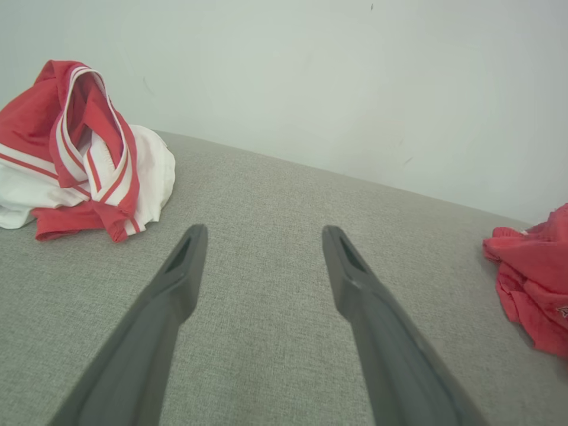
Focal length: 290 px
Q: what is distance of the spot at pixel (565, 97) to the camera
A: About 57.6 cm
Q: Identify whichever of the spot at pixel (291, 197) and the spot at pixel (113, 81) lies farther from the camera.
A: The spot at pixel (113, 81)
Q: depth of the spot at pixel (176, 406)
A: About 15.0 cm
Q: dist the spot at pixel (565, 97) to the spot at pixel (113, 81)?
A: About 90.2 cm
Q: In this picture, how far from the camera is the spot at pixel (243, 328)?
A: About 19.6 cm
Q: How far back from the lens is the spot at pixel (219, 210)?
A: About 29.2 cm
